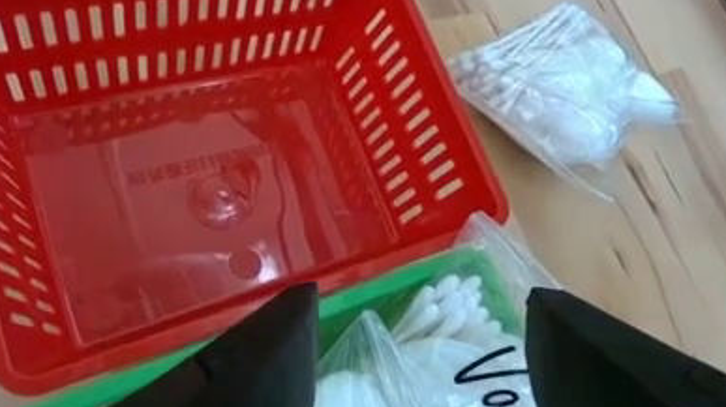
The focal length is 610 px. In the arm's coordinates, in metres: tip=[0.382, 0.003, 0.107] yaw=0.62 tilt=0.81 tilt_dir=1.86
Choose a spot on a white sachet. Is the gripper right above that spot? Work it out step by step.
White sachet: pixel (419, 406)
Where the gripper would land: (326, 357)
Error right in the picture: about 0.026 m
Error up in the picture: about -0.012 m
Picture right, in the arm's axes = (cos(yaw), sin(yaw)) = (cos(0.62), sin(0.62)) = (0.814, 0.581)
Picture up, in the arm's axes = (-sin(yaw), cos(yaw)) = (-0.581, 0.814)
Move = error right * picture right + error up * picture up = 0.026 * (0.814, 0.581) + (-0.012) * (-0.581, 0.814) = (0.028, 0.005) m
Target = tip + move = (0.382, 0.003) + (0.028, 0.005) = (0.410, 0.008) m
Length of the move = sqrt(0.028^2 + 0.005^2) = 0.028 m
Lined up (within 0.02 m)? 0.028 >= 0.02, so no
